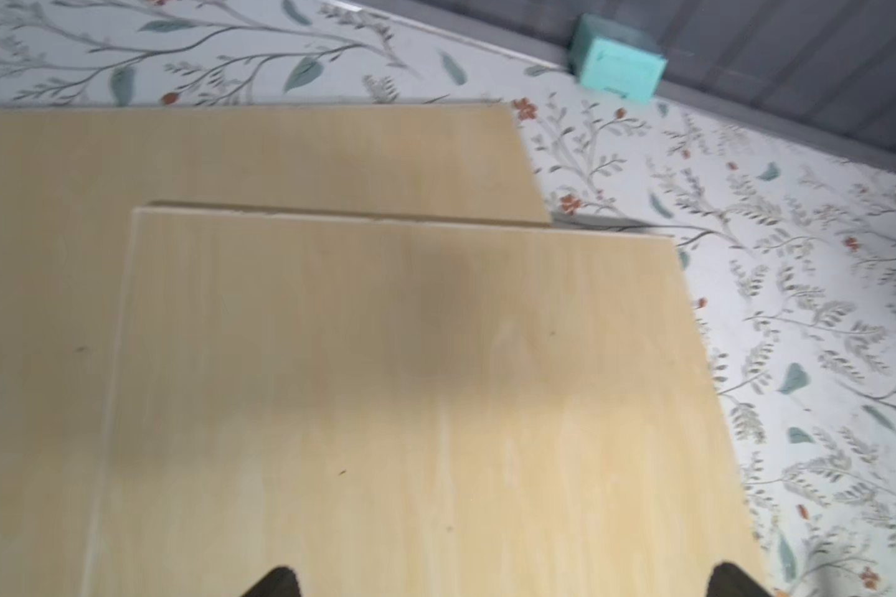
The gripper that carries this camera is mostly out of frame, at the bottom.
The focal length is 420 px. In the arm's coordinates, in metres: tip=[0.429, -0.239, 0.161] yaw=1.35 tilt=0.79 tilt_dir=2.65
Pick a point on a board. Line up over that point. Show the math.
Board: at (419, 413)
Where the gripper would land: (442, 533)
Error right in the image: about -0.011 m
Error up in the image: about 0.051 m
Image right, in the arm's axes = (cos(yaw), sin(yaw)) = (cos(1.35), sin(1.35)) = (0.219, 0.976)
Image up, in the arm's axes = (-sin(yaw), cos(yaw)) = (-0.976, 0.219)
Move = error right * image right + error up * image up = -0.011 * (0.219, 0.976) + 0.051 * (-0.976, 0.219) = (-0.052, 0.000) m
Target = tip + move = (0.429, -0.239) + (-0.052, 0.000) = (0.377, -0.239) m
Length of the move = sqrt((-0.052)^2 + 0.000^2) = 0.052 m
Lined up to begin with (within 0.02 m)? 0.052 >= 0.02, so no
